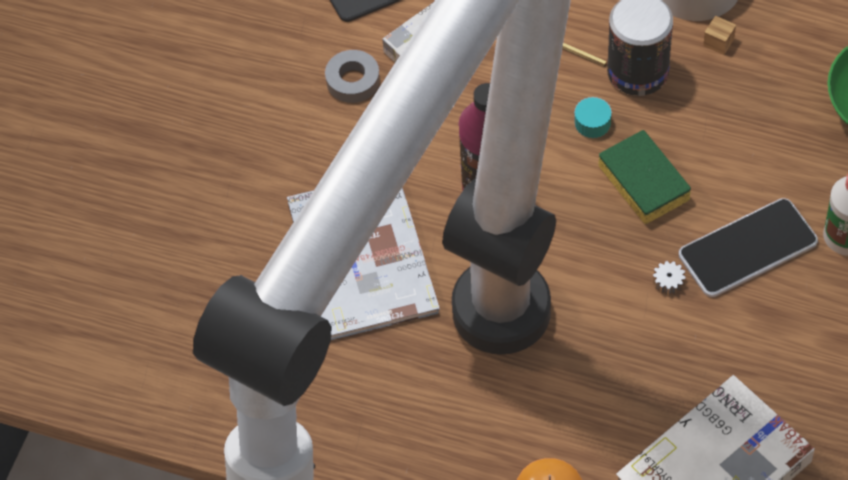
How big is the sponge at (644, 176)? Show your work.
Physical size ≈ 10.2 cm
Edge pixels: (618, 143), (670, 209)
Size in pixels = √((670 - 618)² + (209 - 143)²) = 84 px
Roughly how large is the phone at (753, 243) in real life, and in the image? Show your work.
Physical size ≈ 14.8 cm
Edge pixels: (692, 274), (803, 219)
Size in pixels = √((803 - 692)² + (274 - 219)²) = 124 px
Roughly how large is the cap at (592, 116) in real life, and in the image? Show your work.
Physical size ≈ 4.7 cm
Edge pixels: (591, 137), (594, 98)
Size in pixels = √((594 - 591)² + (137 - 98)²) = 39 px
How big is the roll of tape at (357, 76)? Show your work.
Physical size ≈ 6.3 cm
Edge pixels: (326, 76), (378, 76)
Size in pixels = 378 - 326 = 52 px
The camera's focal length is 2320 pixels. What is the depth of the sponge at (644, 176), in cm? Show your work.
Distance from the camera = focal length · physical size / size in pixels = 2320 · 10.2 / 84 = 281.7 cm
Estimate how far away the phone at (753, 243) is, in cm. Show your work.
Distance from the camera = focal length · physical size / size in pixels = 2320 · 14.8 / 124 = 276.9 cm
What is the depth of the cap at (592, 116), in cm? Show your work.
Distance from the camera = focal length · physical size / size in pixels = 2320 · 4.7 / 39 = 279.6 cm
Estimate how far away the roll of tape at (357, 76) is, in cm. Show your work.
Distance from the camera = focal length · physical size / size in pixels = 2320 · 6.3 / 52 = 281.1 cm
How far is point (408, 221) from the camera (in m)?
2.680
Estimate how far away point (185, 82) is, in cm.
281.2
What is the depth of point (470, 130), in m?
2.587
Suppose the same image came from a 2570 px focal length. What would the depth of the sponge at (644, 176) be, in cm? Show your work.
Distance from the camera = focal length · physical size / size in pixels = 2570 · 10.2 / 84 = 312.1 cm
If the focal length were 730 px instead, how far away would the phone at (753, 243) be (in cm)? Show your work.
Distance from the camera = focal length · physical size / size in pixels = 730 · 14.8 / 124 = 87.1 cm
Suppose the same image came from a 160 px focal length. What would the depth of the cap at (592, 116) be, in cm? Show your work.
Distance from the camera = focal length · physical size / size in pixels = 160 · 4.7 / 39 = 19.3 cm
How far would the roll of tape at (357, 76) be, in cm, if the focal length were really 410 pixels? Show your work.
Distance from the camera = focal length · physical size / size in pixels = 410 · 6.3 / 52 = 49.7 cm
